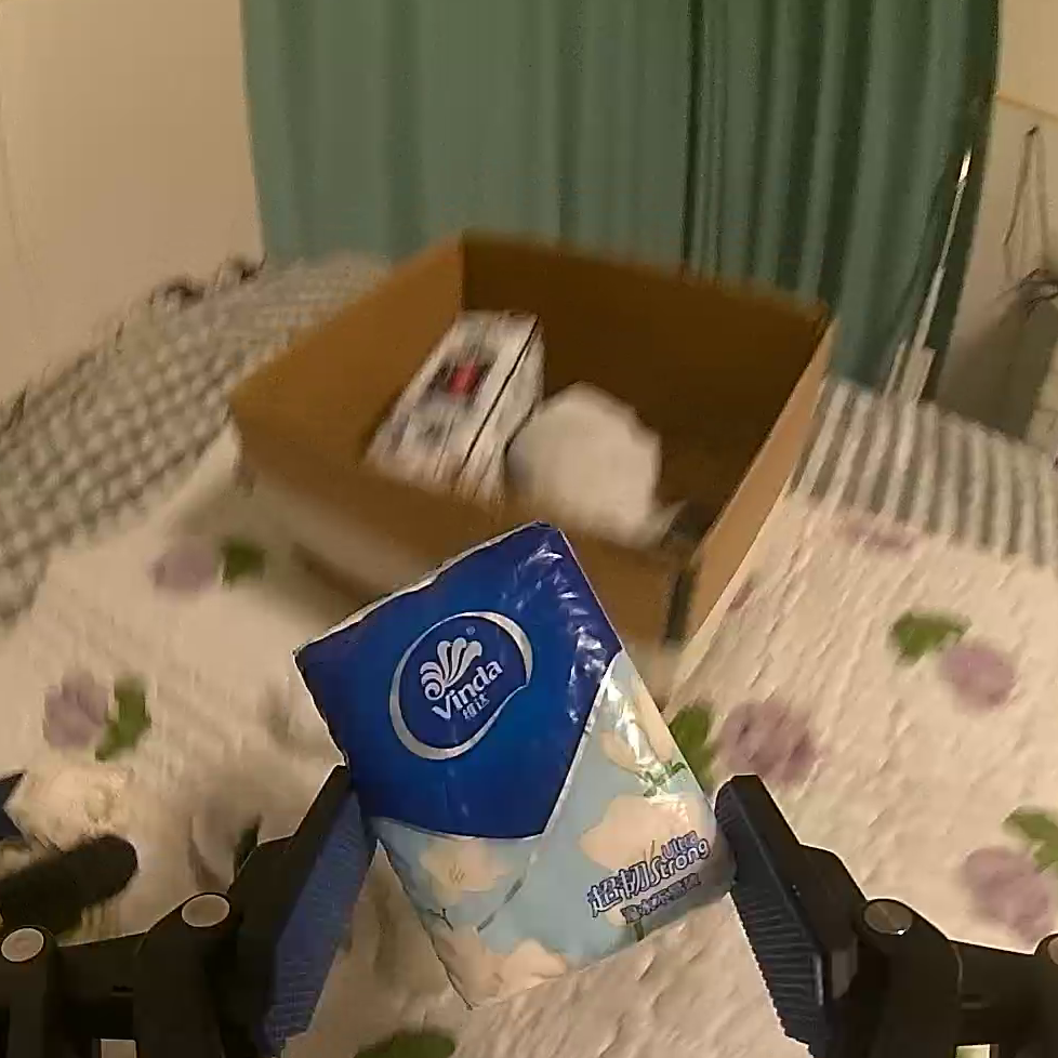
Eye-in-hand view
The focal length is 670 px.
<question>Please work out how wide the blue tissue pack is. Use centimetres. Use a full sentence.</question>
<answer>To fit around the blue tissue pack, the fingers should spread 5.1 cm.</answer>
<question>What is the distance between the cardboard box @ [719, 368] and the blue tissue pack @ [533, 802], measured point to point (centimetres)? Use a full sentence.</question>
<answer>The estimated distance from the blue tissue pack @ [533, 802] to the cardboard box @ [719, 368] is 28.7 cm.</answer>
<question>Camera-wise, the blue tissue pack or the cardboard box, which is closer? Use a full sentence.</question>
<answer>Looking at the blue tissue pack and the cardboard box, the camera sits closer to the blue tissue pack.</answer>
